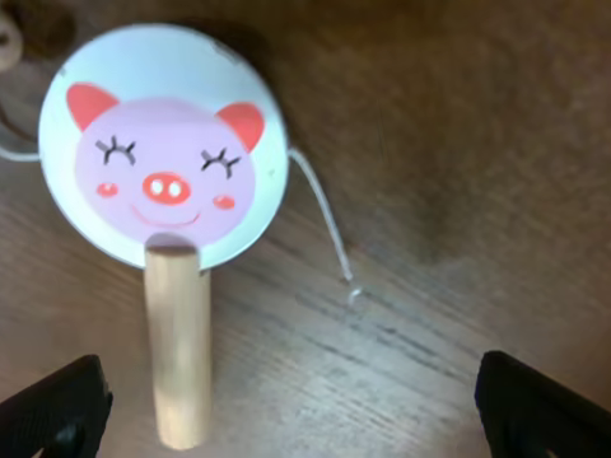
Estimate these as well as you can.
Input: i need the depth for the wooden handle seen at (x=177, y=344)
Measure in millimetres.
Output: Depth: 99 mm.
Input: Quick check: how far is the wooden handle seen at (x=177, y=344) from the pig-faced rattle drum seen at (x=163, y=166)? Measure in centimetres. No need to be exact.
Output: Around 4 cm, point to point.
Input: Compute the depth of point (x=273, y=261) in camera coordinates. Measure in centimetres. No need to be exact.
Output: 11 cm or so.
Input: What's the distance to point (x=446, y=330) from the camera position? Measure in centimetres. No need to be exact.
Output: Looks like 12 cm.
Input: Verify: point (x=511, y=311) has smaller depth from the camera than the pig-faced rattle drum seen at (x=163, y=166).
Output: No
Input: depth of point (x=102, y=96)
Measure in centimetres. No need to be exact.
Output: That's 8 cm.
